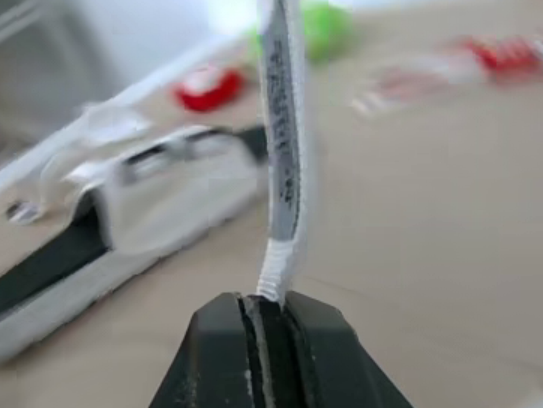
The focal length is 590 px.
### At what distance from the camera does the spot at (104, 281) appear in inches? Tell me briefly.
The depth is 13.6 inches.

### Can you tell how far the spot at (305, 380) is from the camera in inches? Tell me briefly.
Close to 2.6 inches.

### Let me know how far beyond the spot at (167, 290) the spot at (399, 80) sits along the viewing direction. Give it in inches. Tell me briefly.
The spot at (399, 80) is farther by 5.2 inches.

